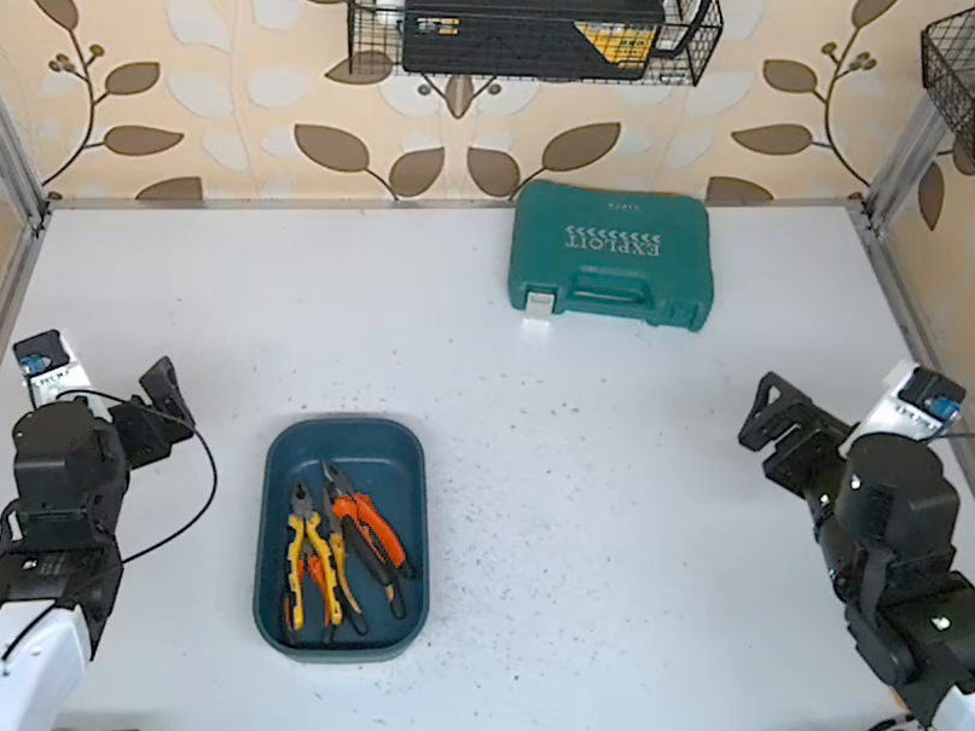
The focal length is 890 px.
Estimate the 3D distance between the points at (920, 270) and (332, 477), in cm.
85.1
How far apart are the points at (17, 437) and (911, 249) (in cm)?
116.3
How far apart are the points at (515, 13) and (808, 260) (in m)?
0.59
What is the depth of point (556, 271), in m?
1.11
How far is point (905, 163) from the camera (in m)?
1.19
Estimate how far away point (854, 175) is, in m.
1.24
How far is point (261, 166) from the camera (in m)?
1.22
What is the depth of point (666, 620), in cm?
87.7
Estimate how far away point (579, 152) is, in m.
1.20
